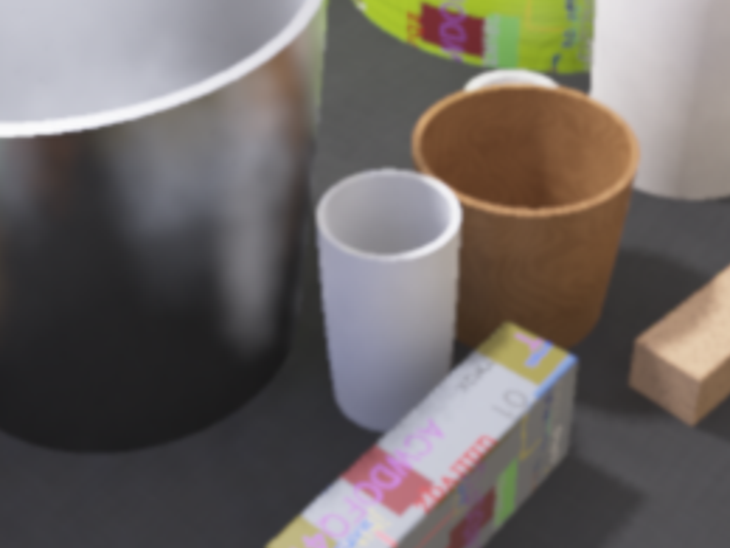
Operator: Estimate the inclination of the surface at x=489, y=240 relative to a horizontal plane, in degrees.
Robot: 85 degrees
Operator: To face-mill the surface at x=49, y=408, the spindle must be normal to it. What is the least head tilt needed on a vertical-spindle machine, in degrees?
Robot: 83 degrees
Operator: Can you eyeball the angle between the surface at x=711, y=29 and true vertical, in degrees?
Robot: 2 degrees
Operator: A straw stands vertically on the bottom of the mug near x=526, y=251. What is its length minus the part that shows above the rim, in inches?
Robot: 3.0in
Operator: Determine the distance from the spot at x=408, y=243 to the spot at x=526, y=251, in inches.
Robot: 1.8in
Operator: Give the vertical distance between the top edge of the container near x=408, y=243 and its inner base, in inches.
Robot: 3.3in
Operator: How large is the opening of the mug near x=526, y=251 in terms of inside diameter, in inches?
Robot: 3.2in
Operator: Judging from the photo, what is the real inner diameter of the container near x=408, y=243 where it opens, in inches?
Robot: 1.8in
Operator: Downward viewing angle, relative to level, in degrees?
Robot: 42 degrees
